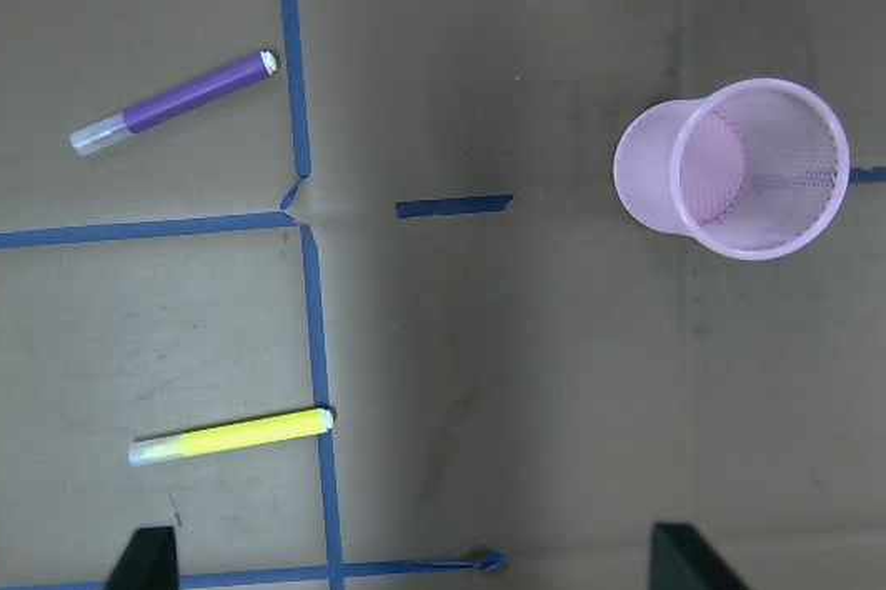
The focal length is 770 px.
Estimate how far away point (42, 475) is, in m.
0.508
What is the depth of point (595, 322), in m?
0.494
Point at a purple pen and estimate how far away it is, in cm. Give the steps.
Pixel: (258, 65)
Edges: (72, 146), (276, 59)
Span in pixels = sqrt((276 - 72)^2 + (146 - 59)^2) = 222 px
Actual span ≈ 13.7 cm
Depth = focal length * actual span / span in pixels = 770 * 13.7 / 222 = 47.5 cm
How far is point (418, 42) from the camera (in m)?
0.471
